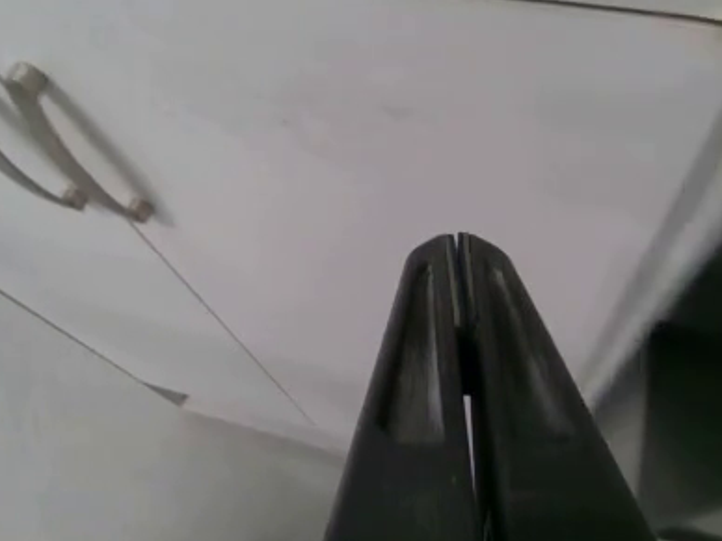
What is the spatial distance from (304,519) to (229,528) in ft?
0.403

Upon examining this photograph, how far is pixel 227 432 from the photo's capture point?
104.8 centimetres

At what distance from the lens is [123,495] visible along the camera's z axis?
1.047m

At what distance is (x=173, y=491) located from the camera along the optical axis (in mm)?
1032

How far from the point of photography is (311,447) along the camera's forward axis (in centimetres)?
100.6

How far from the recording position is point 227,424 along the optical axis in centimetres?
106.0

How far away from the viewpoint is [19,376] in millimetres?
1213

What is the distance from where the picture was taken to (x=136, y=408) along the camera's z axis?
1.125 metres

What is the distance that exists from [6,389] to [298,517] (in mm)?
644

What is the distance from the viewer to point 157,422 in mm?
1103

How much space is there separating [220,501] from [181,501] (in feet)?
0.224

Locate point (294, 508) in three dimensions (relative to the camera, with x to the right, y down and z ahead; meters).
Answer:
(-0.106, 0.384, 0.976)

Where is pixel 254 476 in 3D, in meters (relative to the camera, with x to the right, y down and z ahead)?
(-0.176, 0.342, 1.009)

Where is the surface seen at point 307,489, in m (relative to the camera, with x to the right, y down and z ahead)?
(-0.085, 0.356, 0.980)

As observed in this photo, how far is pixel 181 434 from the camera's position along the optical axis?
3.544ft

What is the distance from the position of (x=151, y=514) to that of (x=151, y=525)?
0.059 feet
